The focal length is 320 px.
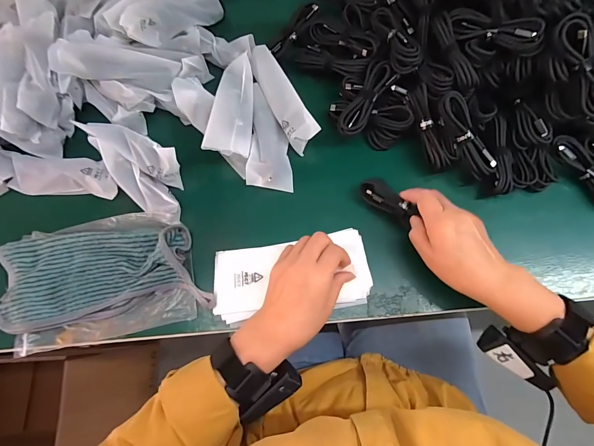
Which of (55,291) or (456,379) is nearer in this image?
(55,291)

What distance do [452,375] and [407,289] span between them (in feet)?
0.541

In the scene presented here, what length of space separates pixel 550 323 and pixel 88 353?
85.1 centimetres

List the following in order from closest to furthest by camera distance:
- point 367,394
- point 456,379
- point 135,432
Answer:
point 135,432 < point 367,394 < point 456,379

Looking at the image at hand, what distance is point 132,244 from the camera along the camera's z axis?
1.311ft

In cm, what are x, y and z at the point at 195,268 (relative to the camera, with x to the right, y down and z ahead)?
(-12.4, 5.6, 39.5)

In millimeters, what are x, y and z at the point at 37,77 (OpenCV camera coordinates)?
(-328, -184, 412)

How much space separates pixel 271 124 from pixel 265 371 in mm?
301

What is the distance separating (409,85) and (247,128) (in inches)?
8.64

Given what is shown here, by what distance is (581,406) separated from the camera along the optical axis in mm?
292

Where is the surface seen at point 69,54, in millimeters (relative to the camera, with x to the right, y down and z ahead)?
(-290, -214, 414)

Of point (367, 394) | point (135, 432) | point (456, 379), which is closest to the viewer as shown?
point (135, 432)

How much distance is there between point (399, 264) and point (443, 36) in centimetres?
28.7

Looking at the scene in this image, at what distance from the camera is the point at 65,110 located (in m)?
0.441

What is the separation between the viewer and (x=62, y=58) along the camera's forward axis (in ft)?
1.343

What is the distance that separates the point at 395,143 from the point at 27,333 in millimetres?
495

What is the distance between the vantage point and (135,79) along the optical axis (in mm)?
441

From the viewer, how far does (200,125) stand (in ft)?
1.425

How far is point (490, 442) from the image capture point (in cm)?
21.3

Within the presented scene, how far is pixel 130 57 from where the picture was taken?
1.436 feet

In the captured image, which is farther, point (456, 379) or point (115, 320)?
point (456, 379)

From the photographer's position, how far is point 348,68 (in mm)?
427

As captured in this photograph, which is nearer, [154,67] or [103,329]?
[103,329]
